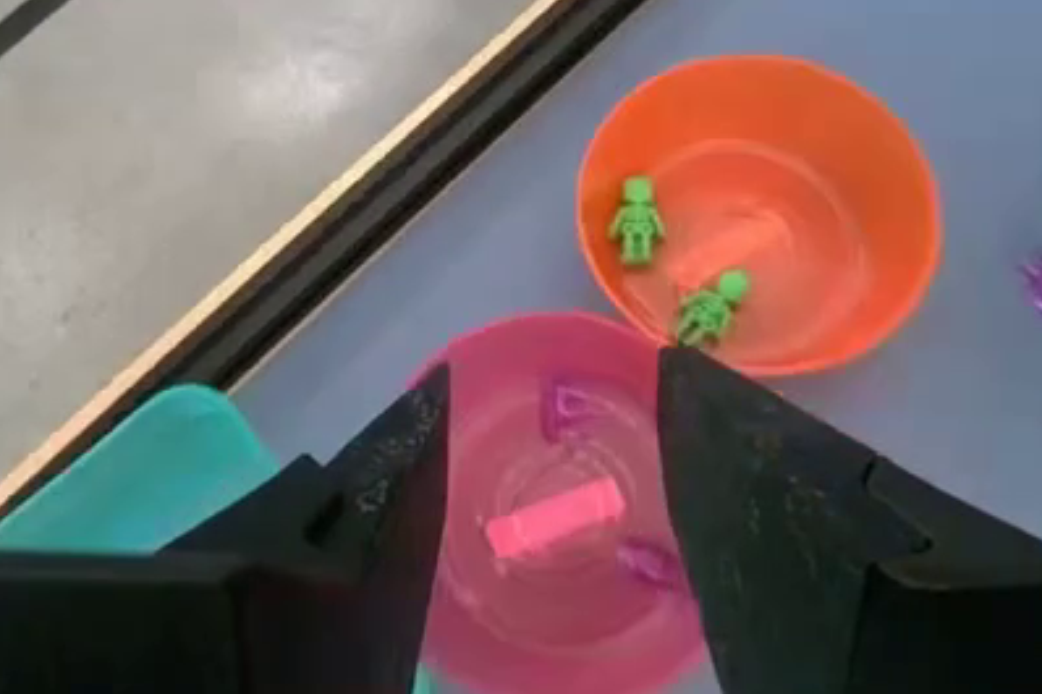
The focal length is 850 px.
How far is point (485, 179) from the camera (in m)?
0.353
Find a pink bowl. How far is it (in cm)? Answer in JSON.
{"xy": [501, 614], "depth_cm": 28.3}
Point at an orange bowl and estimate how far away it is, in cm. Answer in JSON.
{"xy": [760, 210], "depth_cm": 32.7}
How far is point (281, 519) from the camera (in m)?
0.062
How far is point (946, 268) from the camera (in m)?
0.310
